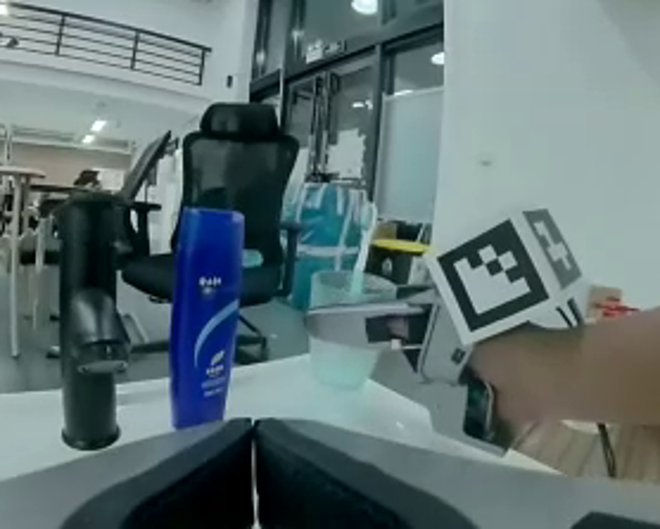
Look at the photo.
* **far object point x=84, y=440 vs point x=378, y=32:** Point x=378, y=32.
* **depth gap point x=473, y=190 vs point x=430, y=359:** 7.6 ft.
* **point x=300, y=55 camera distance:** 13.7 ft.
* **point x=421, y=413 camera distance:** 1.2 ft.
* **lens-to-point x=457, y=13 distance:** 8.3 ft.
